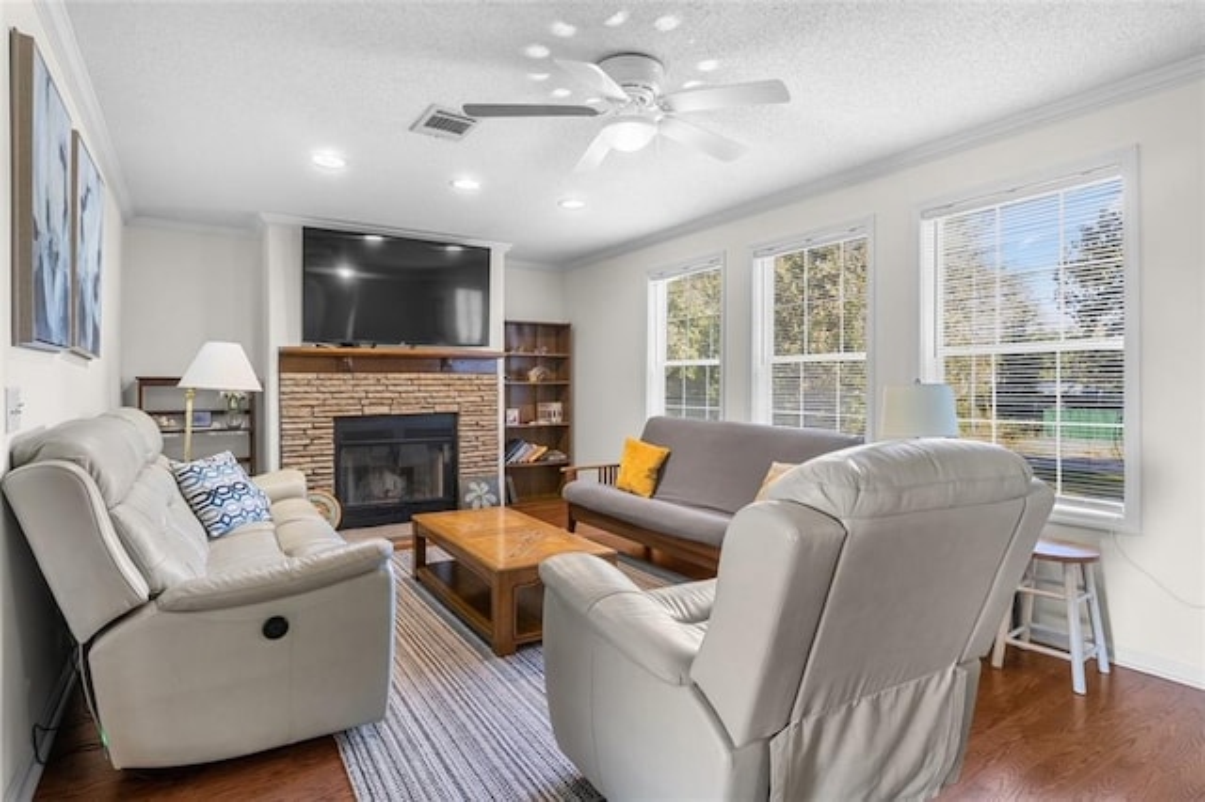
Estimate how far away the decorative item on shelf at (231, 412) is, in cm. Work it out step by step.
Opposite edges: (233, 390), (233, 429)
True span ≈ 30.6 cm
Span in the image = 429 - 390 = 39 px
Focal length ≈ 660 px
Depth = focal length × true span / span in the image = 660 × 30.6 / 39 = 517.8 cm
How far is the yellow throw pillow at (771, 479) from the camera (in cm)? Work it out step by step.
Opposite edges: (755, 500), (795, 464)
True span ≈ 31.3 cm
Span in the image = √((795 - 755)² + (500 - 464)²) = 54 px
Depth = focal length × true span / span in the image = 660 × 31.3 / 54 = 382.6 cm
